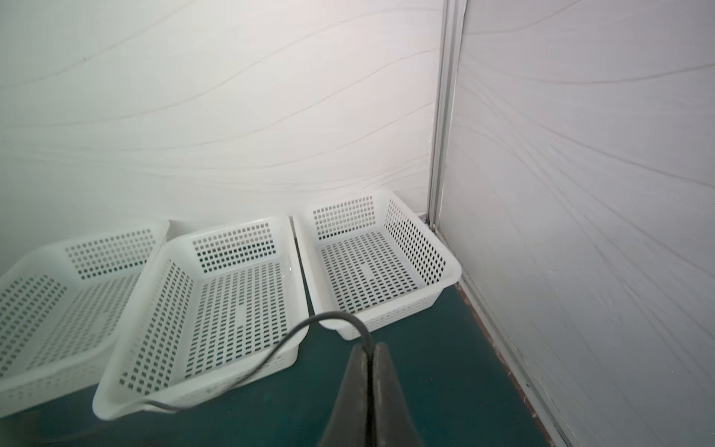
Input: Which one is closer to the lens, the spot at column 606, row 285 or the spot at column 447, row 395, in this image? Answer in JSON.
Output: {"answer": "spot at column 606, row 285"}
Input: What's the camera depth reading for the spot at column 181, row 144 in inches? Answer in JSON.
Output: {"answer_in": 22}
Input: Now determine: the spot at column 485, row 129 or the spot at column 315, row 161, which is farther from the camera? Answer in JSON.
Output: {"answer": "spot at column 315, row 161"}
Input: Depth reading at the spot at column 328, row 263 in inches? Answer in JSON.
Output: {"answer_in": 24}
Input: Taking 30 inches as the threshold, is the spot at column 295, row 124 beyond it from the camera? Answer in JSON.
Output: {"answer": false}
Input: What's the distance between the spot at column 328, row 263 and the spot at column 447, row 395 in inches? Answer in JSON.
Output: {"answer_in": 14}
Input: What is the direct line distance between the spot at column 315, row 161 and the spot at column 295, row 124 in inches? Answer in JSON.
Output: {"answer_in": 4}
